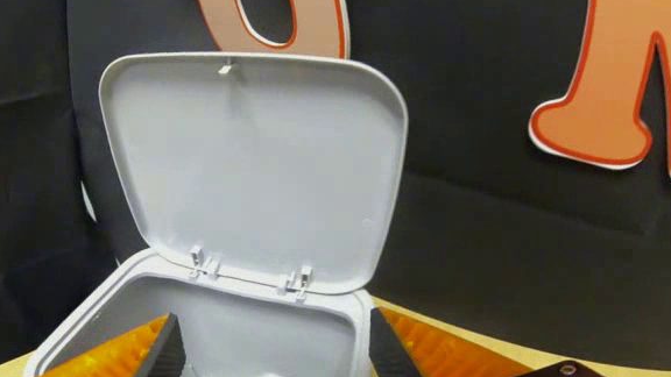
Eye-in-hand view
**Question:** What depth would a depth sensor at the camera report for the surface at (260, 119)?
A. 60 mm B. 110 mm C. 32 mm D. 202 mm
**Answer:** D.

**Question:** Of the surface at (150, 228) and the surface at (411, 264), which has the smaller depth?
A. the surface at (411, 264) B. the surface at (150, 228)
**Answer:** B.

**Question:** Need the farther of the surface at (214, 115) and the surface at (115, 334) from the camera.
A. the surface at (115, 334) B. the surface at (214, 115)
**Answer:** A.

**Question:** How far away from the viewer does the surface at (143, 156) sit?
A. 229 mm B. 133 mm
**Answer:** A.

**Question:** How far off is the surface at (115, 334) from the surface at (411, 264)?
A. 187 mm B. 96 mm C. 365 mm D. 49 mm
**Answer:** C.

